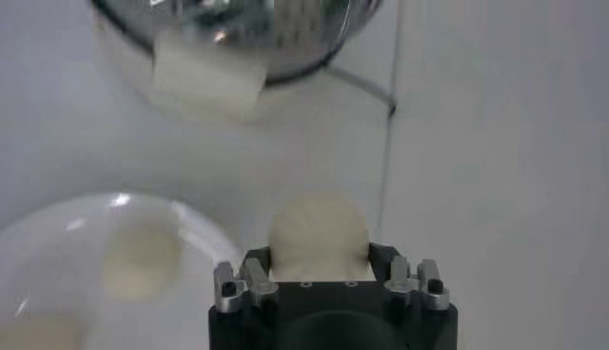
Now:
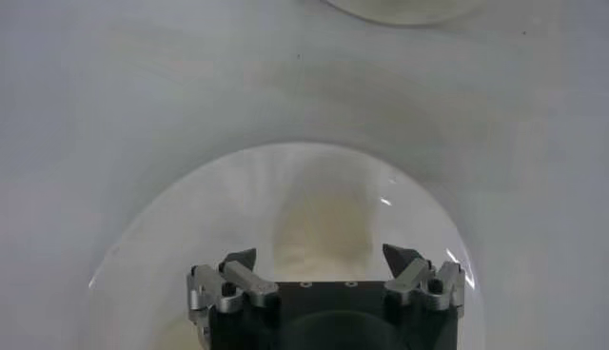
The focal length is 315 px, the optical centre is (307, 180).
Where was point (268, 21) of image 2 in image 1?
[120, 87]
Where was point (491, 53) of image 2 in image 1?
[287, 115]
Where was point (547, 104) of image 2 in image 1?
[328, 150]
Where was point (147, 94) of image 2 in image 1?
[16, 131]
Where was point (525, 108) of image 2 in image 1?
[311, 152]
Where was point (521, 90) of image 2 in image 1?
[309, 140]
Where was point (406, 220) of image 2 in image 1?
[218, 225]
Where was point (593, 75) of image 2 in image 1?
[359, 133]
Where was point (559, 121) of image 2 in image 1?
[336, 161]
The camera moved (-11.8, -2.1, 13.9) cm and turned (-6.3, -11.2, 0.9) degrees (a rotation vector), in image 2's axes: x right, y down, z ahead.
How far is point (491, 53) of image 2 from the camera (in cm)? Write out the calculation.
Same point in image 1: (287, 115)
Lens distortion: small
Corrected for the turn = (287, 115) rotated by (6.3, 11.2, -0.9) degrees = (348, 77)
Disparity in x = 348 − 491 = -143 px
Pixels from centre = 348 − 307 = 41 px
Depth = (focal length × move right − pixels from centre × move ahead) / disparity = (315 × (-11.8) − 41 × 13.9) / (-143) = (-3717 − 569.9) / (-143) = -4286.9 / (-143) = 30.0 cm
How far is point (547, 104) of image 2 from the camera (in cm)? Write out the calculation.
Same point in image 1: (328, 150)
Lens distortion: small
Corrected for the turn = (328, 150) rotated by (6.3, 11.2, -0.9) degrees = (392, 112)
Disparity in x = 392 − 547 = -155 px
Pixels from centre = 392 − 307 = 85 px
Depth = (focal length × move right − pixels from centre × move ahead) / disparity = (315 × (-11.8) − 85 × 13.9) / (-155) = (-3717 − 1181.5) / (-155) = -4898.5 / (-155) = 31.6 cm
